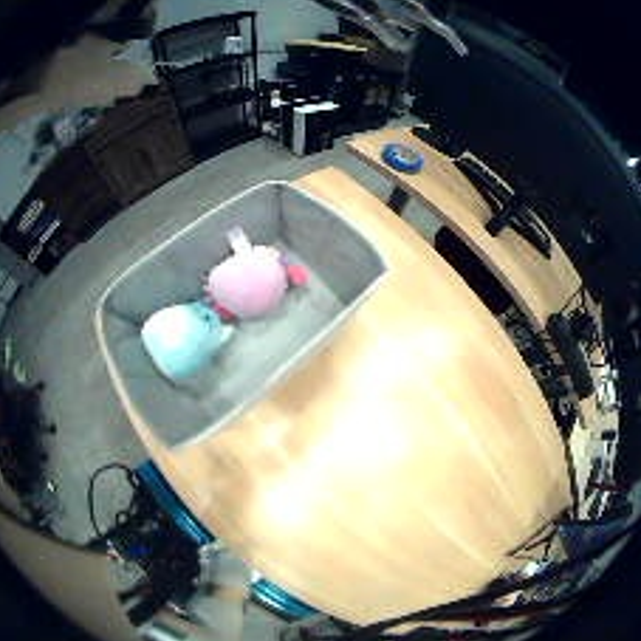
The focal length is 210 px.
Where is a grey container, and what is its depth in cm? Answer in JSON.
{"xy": [280, 216], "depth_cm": 36.9}
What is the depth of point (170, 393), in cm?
25.7
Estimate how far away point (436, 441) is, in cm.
31.1
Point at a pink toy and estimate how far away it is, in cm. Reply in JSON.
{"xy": [249, 283], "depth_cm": 30.6}
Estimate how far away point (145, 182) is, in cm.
142.3
